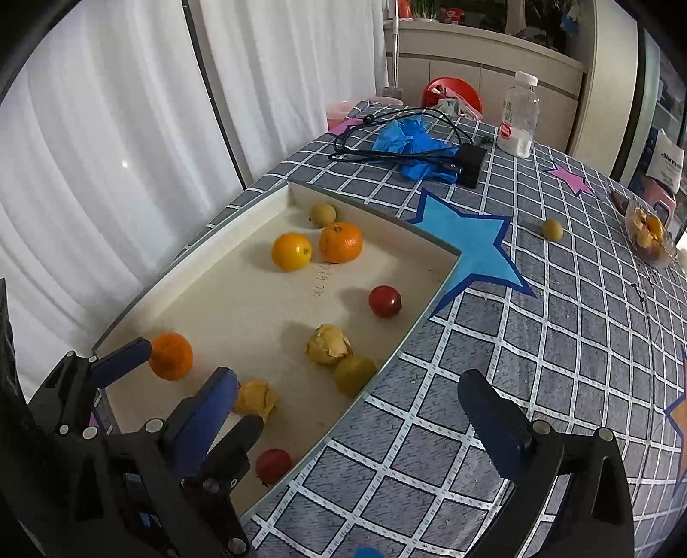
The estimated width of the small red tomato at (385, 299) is 2.4 cm.
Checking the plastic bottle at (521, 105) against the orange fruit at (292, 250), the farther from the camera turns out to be the plastic bottle.
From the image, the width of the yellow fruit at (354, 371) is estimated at 2.1 cm.
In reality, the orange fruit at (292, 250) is 3.6 cm wide.
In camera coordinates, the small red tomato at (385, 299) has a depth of 18.7 cm.
